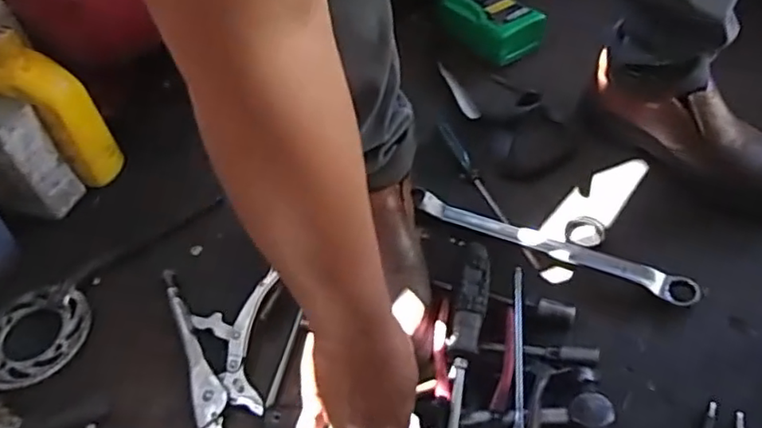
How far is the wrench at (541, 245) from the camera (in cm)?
67.4
